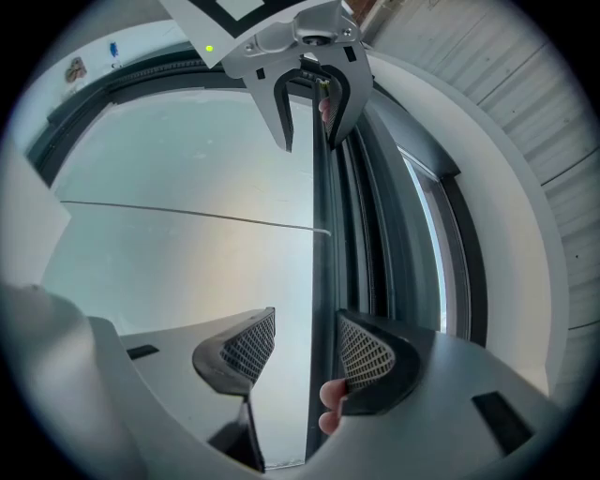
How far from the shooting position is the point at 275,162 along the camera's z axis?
0.693 ft

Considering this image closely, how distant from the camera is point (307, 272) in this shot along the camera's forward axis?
0.177m

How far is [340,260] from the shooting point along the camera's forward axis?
0.114 m

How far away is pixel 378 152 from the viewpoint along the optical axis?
0.132 meters

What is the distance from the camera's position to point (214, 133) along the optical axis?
191 millimetres

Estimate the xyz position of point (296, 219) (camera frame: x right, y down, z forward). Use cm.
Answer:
(-1.0, -2.9, 19.4)

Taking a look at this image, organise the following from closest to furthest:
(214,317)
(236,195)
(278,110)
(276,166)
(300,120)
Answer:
(278,110) < (214,317) < (236,195) < (276,166) < (300,120)

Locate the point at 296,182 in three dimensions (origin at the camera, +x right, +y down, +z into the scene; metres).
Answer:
(-0.011, -0.091, 0.212)

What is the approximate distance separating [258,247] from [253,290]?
0.050 m

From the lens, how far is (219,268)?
0.145 m

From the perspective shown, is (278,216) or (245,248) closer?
(245,248)

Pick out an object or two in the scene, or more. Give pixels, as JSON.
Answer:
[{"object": "pull bar", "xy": [321, 280]}]

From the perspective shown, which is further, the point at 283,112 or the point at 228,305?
the point at 228,305

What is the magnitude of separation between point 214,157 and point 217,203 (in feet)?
0.282

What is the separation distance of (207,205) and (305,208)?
0.133 meters

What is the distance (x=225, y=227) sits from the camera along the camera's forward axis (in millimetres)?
160

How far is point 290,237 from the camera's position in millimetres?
183

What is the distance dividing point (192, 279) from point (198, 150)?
199 mm
